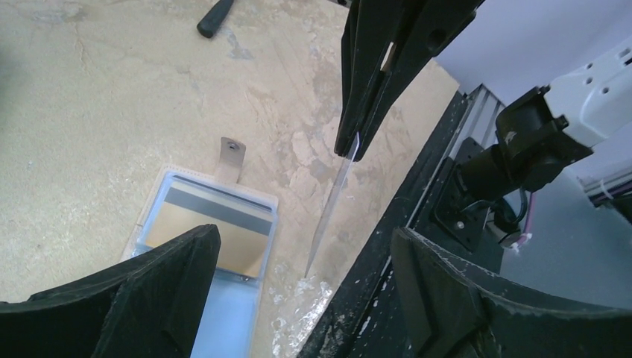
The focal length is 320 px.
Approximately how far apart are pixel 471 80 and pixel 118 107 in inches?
24.44

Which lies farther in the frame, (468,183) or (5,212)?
(468,183)

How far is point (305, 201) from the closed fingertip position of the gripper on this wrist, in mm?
172

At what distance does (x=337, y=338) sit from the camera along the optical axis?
26.9 centimetres

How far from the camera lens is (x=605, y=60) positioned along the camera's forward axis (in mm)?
293

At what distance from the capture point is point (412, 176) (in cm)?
41.5

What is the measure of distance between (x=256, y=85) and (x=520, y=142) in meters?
0.296

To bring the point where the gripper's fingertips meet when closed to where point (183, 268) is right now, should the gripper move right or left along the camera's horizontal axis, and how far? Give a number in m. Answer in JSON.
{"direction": "left", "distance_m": 0.040}

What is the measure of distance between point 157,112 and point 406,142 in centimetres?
30.9

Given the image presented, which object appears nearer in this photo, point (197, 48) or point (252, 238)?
point (252, 238)

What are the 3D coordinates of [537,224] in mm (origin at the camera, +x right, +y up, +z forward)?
(331, -67, 485)

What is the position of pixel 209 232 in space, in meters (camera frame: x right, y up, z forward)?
(-0.047, -0.022, 0.135)

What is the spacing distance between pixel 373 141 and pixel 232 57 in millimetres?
197

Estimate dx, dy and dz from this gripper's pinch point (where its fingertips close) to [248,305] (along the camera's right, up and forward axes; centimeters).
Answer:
(-4.7, -7.0, 9.5)

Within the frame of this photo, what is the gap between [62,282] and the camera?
0.203 metres

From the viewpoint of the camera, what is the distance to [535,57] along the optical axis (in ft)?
1.859

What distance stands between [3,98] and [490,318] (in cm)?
33.4

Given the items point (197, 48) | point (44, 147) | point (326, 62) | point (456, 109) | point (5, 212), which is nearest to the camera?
point (5, 212)

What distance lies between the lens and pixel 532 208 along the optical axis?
0.481 meters

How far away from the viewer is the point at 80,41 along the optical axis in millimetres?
289

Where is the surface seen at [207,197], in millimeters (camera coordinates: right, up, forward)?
(-90, -14, 258)

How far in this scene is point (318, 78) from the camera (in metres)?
0.421

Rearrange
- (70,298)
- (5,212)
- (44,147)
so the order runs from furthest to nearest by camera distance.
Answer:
(44,147)
(5,212)
(70,298)

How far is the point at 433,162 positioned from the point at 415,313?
369mm

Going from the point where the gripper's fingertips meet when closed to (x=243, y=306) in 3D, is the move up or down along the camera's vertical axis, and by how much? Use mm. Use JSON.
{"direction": "down", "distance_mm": 70}

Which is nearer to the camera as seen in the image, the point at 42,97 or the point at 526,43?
the point at 42,97

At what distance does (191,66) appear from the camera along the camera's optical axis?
334 mm
